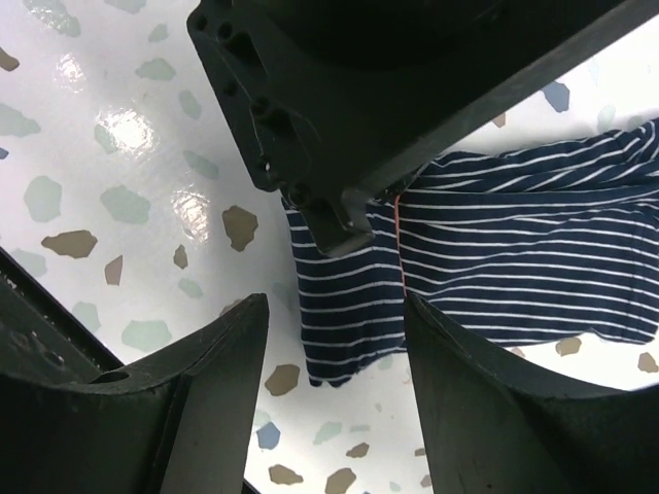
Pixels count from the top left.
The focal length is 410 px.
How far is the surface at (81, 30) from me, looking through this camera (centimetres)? 15.0 centimetres
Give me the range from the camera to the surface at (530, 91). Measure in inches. 2.5 inches
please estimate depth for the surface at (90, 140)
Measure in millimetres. 159 millimetres
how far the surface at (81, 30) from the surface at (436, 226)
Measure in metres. 0.160 metres
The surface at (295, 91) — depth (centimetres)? 7.4 centimetres
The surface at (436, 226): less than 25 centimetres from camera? yes
